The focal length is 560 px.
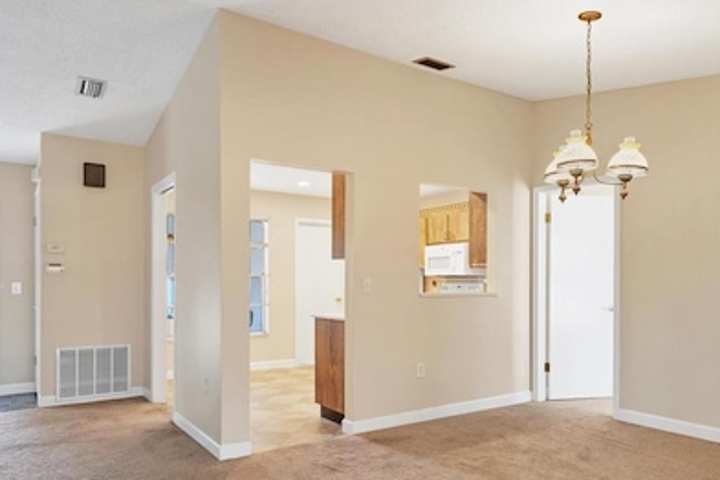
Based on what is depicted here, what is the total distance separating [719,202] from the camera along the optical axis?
14.2ft

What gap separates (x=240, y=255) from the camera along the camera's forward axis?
3900 mm

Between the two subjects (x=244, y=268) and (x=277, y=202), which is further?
(x=277, y=202)

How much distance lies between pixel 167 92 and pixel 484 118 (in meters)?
2.84

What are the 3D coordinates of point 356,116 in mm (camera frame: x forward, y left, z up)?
(4535, 25, 948)

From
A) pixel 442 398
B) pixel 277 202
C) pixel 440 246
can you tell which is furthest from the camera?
pixel 277 202

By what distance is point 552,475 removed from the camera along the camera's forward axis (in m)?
3.37

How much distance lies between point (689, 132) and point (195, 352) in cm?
426

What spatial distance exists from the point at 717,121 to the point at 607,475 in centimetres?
285

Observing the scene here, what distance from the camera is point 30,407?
5.40 m

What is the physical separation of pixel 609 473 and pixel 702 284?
1850 mm

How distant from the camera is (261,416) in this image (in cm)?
499

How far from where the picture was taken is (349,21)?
4.00m

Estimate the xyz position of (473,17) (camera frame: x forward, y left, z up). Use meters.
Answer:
(3.84, -0.75, 1.43)

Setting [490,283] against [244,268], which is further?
[490,283]

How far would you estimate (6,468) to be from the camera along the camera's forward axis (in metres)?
3.59

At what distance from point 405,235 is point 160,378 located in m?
2.94

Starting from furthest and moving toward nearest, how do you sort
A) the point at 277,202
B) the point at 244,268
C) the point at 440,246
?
the point at 277,202 > the point at 440,246 > the point at 244,268

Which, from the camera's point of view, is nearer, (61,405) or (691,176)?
(691,176)

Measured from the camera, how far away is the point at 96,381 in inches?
225

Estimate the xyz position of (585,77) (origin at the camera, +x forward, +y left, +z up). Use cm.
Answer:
(485, -189, 134)

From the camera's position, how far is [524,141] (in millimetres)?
5639

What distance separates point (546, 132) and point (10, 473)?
519cm
